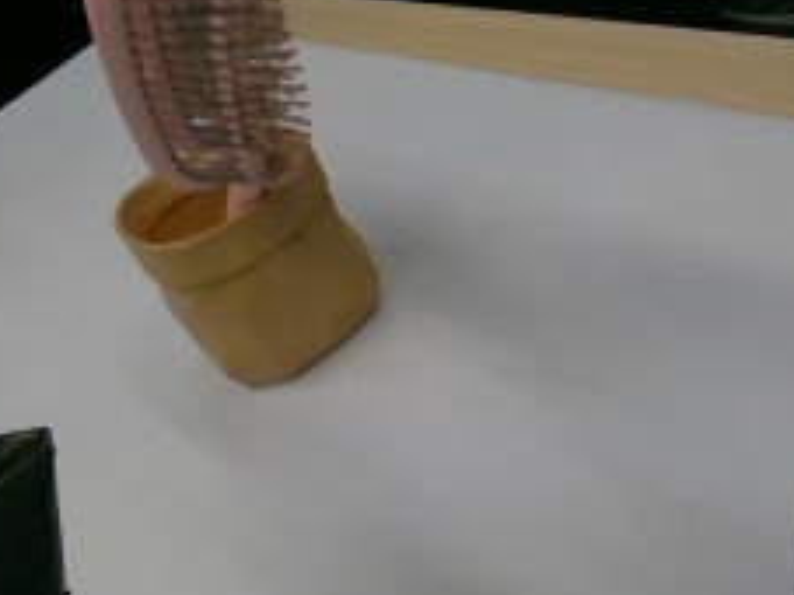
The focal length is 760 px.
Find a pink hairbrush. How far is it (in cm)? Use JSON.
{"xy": [197, 54], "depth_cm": 21.5}
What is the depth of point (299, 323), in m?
0.292
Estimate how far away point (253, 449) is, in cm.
29.3
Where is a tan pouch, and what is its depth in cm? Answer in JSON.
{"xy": [267, 278], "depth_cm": 27.4}
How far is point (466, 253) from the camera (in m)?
0.329
